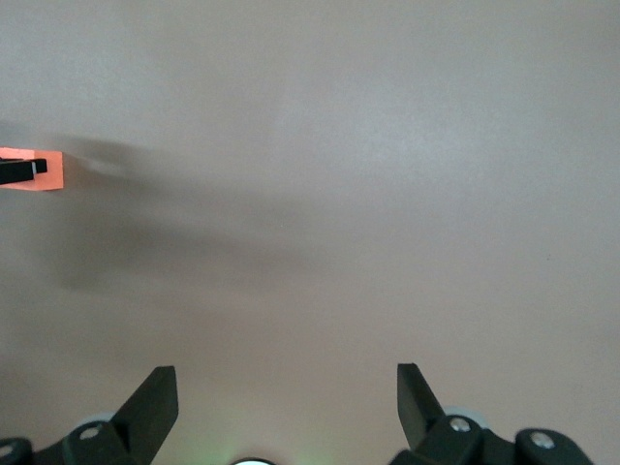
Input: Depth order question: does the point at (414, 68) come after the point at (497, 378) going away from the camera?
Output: nope
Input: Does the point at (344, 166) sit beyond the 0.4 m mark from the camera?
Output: yep
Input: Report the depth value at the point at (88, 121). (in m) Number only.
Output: 0.602
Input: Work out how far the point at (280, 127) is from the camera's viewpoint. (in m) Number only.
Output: 0.584
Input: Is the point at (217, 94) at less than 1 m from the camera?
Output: yep
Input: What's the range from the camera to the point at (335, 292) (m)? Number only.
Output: 0.631
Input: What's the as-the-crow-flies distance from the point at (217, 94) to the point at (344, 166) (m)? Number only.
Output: 0.227
